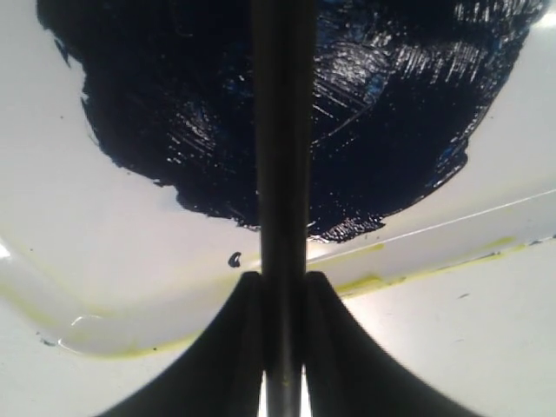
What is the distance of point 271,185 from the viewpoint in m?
0.095

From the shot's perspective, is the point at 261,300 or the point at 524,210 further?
the point at 524,210

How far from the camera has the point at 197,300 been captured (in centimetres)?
18.4

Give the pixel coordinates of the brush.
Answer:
(279, 155)

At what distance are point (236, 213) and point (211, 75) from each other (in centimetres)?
5.3

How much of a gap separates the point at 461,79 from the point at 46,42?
4.54 inches

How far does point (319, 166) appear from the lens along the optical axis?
0.144 meters

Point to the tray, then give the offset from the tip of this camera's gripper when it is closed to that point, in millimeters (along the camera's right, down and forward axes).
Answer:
[104,243], offset (-65, -12, 39)

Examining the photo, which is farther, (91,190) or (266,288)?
(91,190)

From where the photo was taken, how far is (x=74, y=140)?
5.10 inches

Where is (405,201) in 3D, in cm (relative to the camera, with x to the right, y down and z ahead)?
(4.7, 0.5, 15.8)

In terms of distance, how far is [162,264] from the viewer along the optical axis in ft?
0.553

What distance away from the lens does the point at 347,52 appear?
11.9cm

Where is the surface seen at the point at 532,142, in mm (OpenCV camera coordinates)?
(86, -16, 146)

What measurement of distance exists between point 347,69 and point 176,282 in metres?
0.110

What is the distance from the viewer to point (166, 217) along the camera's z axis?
15.2 centimetres

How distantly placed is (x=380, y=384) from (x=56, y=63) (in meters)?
0.109

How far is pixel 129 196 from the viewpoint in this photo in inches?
5.71

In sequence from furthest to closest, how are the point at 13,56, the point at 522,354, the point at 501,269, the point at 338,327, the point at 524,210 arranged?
the point at 522,354
the point at 501,269
the point at 524,210
the point at 13,56
the point at 338,327
